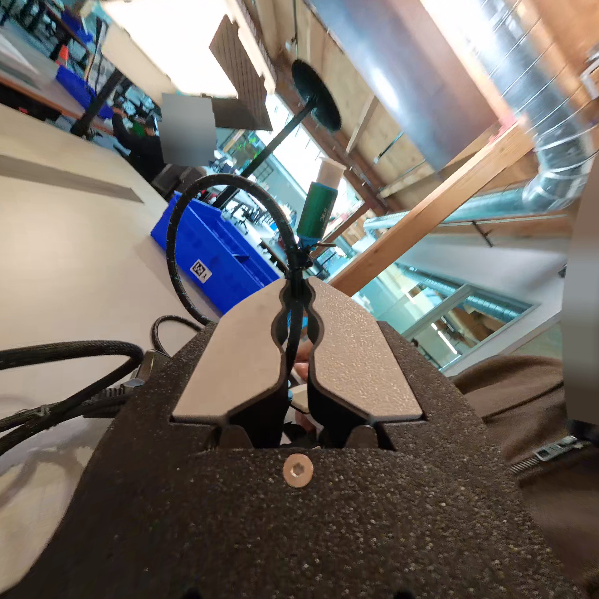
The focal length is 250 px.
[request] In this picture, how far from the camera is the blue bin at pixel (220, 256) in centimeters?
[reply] 49.3cm
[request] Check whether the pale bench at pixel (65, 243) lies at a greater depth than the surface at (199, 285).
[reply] No
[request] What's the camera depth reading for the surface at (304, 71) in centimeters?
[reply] 129.1cm
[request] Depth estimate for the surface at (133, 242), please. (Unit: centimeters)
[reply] 44.4cm
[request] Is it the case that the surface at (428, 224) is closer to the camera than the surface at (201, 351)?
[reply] No
